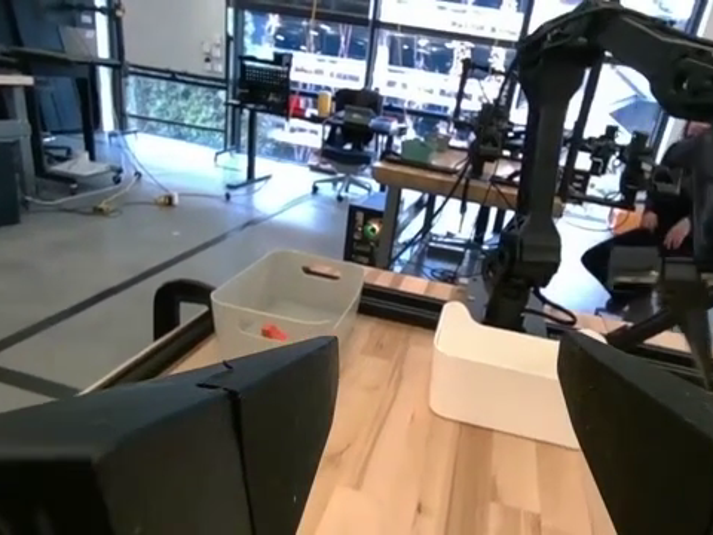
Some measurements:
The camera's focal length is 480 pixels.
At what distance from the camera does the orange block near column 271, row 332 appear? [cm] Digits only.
53.9
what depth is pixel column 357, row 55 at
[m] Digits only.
4.395
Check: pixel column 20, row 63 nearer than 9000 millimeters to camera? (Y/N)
Y
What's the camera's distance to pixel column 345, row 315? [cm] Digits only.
59.3
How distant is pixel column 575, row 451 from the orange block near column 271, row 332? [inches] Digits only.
13.9
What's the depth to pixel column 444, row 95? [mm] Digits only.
4272
